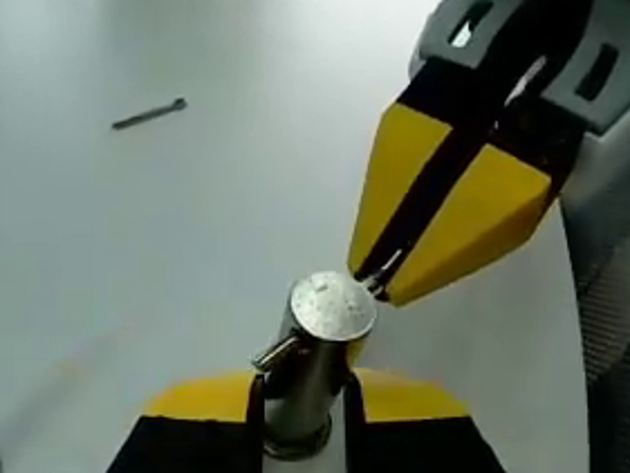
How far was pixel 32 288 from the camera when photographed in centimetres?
15.8

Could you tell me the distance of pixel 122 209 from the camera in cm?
20.1

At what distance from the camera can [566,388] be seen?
0.171 metres

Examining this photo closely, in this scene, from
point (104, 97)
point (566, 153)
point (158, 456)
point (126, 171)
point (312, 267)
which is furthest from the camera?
point (104, 97)

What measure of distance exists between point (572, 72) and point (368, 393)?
10.3 cm

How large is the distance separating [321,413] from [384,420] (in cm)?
3.9

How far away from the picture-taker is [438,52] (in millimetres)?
134

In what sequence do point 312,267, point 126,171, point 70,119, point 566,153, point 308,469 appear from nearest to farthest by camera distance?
point 566,153, point 308,469, point 312,267, point 126,171, point 70,119

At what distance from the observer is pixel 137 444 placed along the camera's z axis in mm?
78

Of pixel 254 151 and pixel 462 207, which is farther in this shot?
pixel 254 151

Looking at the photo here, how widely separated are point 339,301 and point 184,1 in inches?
18.02

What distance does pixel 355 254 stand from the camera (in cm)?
12.0

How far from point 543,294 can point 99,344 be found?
195mm

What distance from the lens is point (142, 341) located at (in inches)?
6.13

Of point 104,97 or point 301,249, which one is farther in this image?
point 104,97

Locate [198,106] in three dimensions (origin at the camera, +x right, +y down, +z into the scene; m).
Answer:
(-0.073, -0.080, 0.282)

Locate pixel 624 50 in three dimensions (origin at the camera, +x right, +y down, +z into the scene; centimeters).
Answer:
(9.6, -5.2, 11.4)

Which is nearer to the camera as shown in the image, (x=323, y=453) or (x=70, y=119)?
(x=323, y=453)

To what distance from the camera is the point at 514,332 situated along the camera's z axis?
19.2 centimetres

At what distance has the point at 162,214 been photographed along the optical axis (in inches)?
8.05

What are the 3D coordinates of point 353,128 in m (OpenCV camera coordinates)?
(0.025, -0.068, 0.297)

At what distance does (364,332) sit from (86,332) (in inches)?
4.11

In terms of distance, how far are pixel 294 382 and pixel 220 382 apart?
0.057 ft
